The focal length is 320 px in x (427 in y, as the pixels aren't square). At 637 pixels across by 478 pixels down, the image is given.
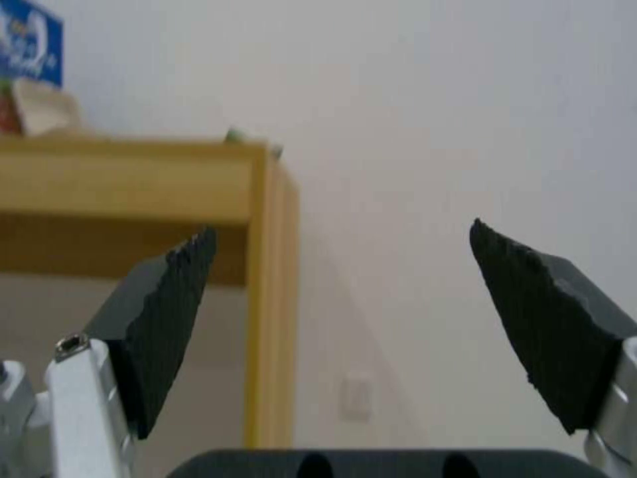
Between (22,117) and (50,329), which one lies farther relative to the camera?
(50,329)

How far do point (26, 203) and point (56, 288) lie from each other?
22.92 inches

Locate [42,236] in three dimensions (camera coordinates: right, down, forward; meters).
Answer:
(-0.825, -0.010, 0.942)

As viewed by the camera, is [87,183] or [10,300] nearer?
[87,183]

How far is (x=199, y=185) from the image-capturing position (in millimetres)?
499

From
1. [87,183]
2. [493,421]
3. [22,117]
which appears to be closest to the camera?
[87,183]

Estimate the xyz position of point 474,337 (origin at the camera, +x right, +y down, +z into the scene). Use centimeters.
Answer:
(44.4, 21.1, 93.2)

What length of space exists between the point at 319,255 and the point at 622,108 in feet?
2.878

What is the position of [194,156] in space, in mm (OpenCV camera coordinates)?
(-199, -99, 502)

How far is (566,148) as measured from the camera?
2.916ft

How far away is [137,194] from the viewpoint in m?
0.533

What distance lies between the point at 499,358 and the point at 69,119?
130.6cm

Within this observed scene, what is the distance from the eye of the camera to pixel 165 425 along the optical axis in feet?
3.328

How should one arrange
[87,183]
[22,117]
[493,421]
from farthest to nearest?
[493,421] → [22,117] → [87,183]

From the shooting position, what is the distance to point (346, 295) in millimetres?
972

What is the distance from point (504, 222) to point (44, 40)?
133.6 centimetres

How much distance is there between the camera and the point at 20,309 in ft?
3.379

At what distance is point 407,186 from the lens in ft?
3.087

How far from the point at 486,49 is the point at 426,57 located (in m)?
0.165

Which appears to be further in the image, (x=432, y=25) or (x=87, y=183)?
(x=432, y=25)

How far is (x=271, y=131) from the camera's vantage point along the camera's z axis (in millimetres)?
971

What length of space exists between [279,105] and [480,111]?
57.9 centimetres

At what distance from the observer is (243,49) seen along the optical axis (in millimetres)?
972
